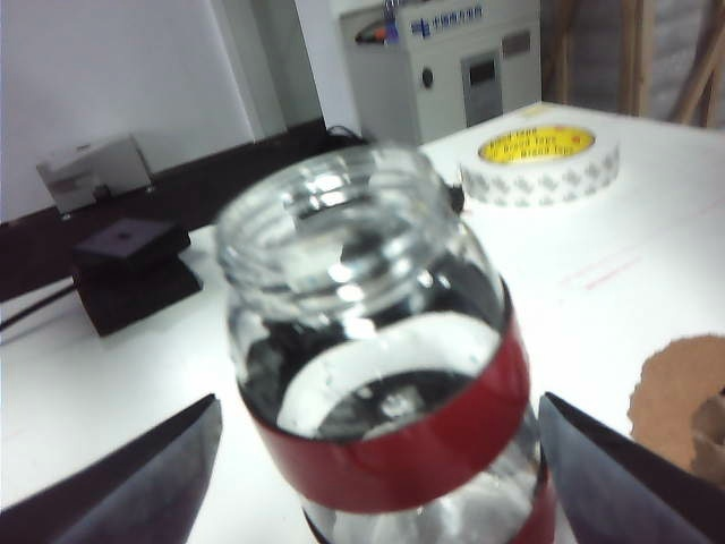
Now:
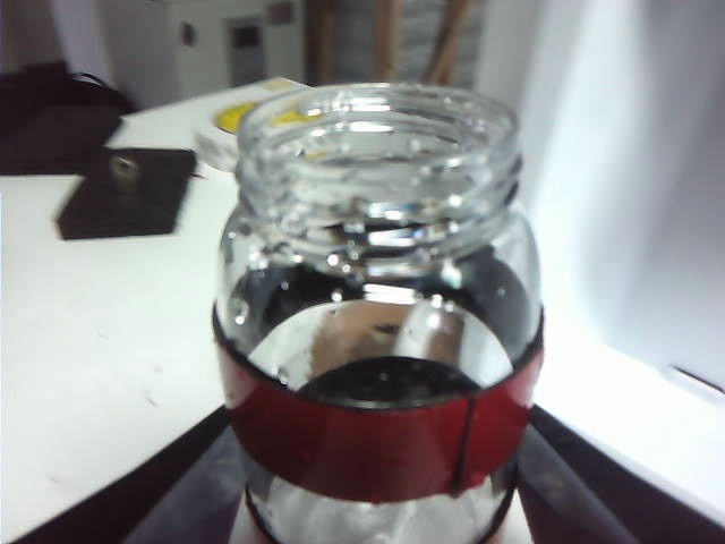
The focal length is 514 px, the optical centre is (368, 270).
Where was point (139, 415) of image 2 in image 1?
hidden
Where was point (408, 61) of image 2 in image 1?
[663, 71]
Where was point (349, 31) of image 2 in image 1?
[591, 49]
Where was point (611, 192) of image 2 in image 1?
out of view
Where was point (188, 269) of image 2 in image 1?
hidden
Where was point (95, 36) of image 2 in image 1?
[347, 93]
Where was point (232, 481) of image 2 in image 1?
on the gripper
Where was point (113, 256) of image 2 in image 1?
hidden
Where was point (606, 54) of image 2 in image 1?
out of view
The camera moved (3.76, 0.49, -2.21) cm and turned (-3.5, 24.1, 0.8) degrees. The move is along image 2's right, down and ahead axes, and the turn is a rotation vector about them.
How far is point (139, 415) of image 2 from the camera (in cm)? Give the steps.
Same point in image 1: hidden, so can't triangulate
Estimated depth ≈ 20.8 cm
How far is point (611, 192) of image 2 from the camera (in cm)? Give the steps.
Same point in image 1: out of view, so can't triangulate
Estimated depth ≈ 16.0 cm
